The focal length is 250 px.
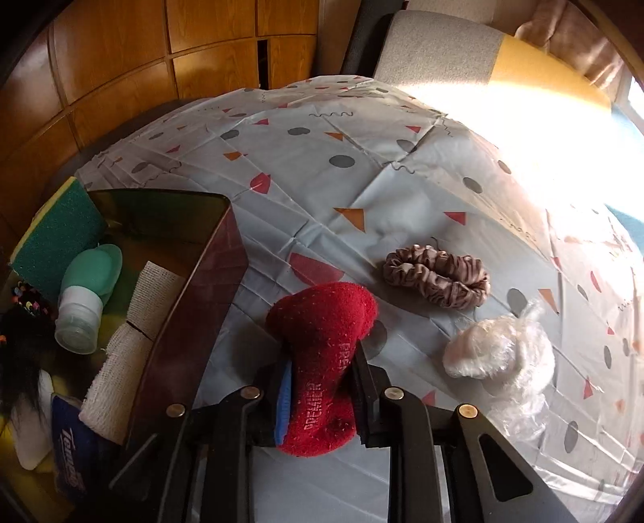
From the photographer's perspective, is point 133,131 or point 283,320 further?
point 133,131

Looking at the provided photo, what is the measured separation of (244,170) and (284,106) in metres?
0.223

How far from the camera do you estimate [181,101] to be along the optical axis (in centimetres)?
50.0

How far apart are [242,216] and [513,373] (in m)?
0.219

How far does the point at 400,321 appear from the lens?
0.485 feet

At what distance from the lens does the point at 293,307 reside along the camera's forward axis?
11.1cm

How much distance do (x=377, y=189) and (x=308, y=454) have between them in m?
0.219

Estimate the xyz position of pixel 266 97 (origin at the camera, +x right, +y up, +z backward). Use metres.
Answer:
(-0.118, 0.400, -0.422)

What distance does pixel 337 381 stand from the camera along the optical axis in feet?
0.315

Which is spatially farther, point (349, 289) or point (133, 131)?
point (133, 131)

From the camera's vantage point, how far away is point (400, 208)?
211 mm

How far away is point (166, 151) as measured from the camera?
28.4cm

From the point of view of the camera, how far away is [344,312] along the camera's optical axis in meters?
0.105

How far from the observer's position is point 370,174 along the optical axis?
0.772ft

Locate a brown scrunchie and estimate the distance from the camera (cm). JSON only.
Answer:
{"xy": [437, 276], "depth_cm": 15.0}

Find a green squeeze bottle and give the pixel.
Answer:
(91, 282)

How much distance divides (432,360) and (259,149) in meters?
0.283

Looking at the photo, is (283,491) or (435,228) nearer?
(283,491)

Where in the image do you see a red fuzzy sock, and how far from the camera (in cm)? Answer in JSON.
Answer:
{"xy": [326, 318], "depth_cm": 10.3}

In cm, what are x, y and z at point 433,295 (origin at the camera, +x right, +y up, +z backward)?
(7.3, -0.9, -14.8)
